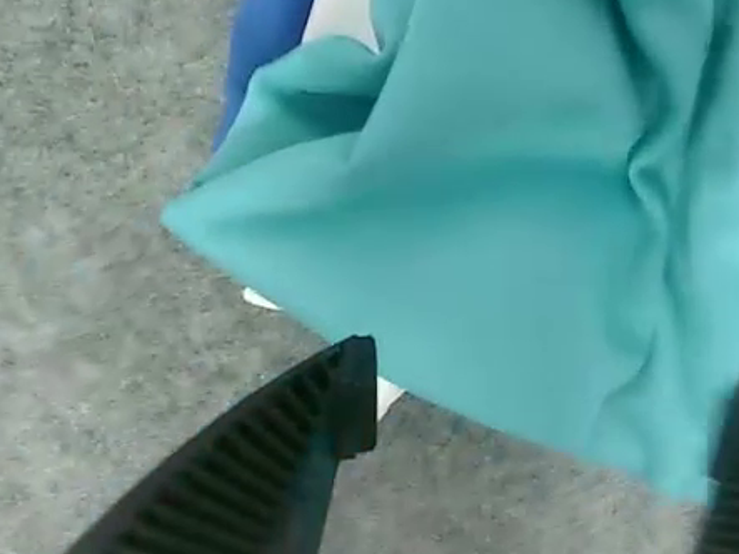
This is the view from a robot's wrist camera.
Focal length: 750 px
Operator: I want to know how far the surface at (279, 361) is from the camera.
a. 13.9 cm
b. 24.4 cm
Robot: b
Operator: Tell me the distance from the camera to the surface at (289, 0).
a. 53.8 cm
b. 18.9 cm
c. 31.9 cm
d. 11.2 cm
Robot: b
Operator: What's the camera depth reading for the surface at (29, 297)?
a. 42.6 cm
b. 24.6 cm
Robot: b
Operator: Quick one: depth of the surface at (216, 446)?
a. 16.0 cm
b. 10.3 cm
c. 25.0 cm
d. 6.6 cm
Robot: b
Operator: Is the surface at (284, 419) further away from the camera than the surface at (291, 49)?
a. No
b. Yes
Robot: a
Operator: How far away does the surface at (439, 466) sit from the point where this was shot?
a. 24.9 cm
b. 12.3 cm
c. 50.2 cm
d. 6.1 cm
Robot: a
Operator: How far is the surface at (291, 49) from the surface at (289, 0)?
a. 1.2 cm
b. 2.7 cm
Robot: a
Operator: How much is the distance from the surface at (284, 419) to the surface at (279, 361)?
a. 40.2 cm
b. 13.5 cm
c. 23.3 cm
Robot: b
